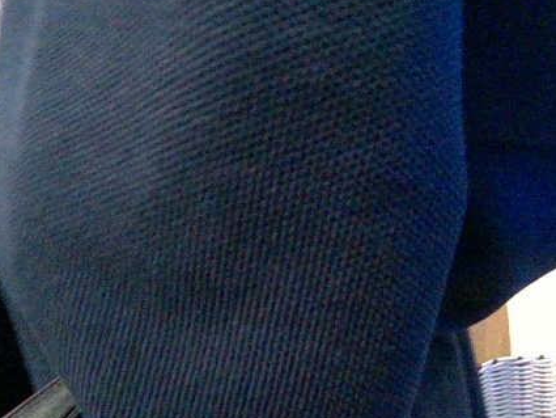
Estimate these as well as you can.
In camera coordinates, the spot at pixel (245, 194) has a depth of 61 mm.
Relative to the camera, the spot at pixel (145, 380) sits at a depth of 66 mm.
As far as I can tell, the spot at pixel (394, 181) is 61 mm from the camera.
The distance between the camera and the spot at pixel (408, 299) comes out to 62 mm.
